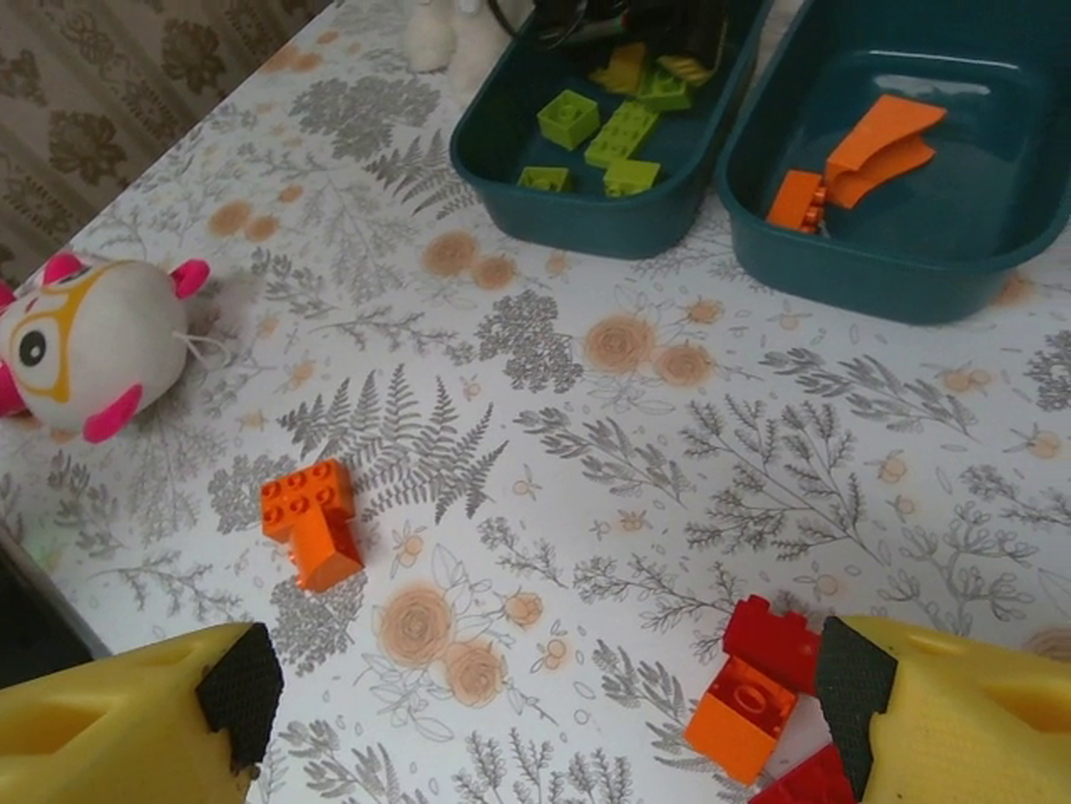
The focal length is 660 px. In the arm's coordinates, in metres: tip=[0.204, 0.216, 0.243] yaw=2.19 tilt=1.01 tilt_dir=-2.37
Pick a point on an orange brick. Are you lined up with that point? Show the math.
Orange brick: pixel (738, 716)
Where the gripper would land, going straight down: (667, 751)
Gap right in the image ≈ 0.031 m
Gap up in the image ≈ 0.010 m
Image right, in the arm's axes = (cos(yaw), sin(yaw)) = (cos(2.19), sin(2.19)) = (-0.580, 0.814)
Image up, in the arm's axes = (-sin(yaw), cos(yaw)) = (-0.814, -0.580)
Move = gap right * image right + gap up * image up = 0.031 * (-0.580, 0.814) + 0.010 * (-0.814, -0.580) = (-0.026, 0.019) m
Target = tip + move = (0.204, 0.216) + (-0.026, 0.019) = (0.178, 0.235) m
Distance to move = sqrt((-0.026)^2 + 0.019^2) = 0.032 m
Lined up (within 0.02 m)? 0.032 >= 0.02, so no
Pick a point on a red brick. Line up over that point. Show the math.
Red brick: pixel (775, 640)
Where the gripper would land, going straight down: (667, 751)
Gap right in the image ≈ 0.050 m
Gap up in the image ≈ 0.037 m
Image right, in the arm's axes = (cos(yaw), sin(yaw)) = (cos(2.19), sin(2.19)) = (-0.580, 0.814)
Image up, in the arm's axes = (-sin(yaw), cos(yaw)) = (-0.814, -0.580)
Move = gap right * image right + gap up * image up = 0.050 * (-0.580, 0.814) + 0.037 * (-0.814, -0.580) = (-0.059, 0.019) m
Target = tip + move = (0.204, 0.216) + (-0.059, 0.019) = (0.145, 0.235) m
Distance to move = sqrt((-0.059)^2 + 0.019^2) = 0.062 m
Lined up already (within 0.02 m)? 0.062 >= 0.02, so no
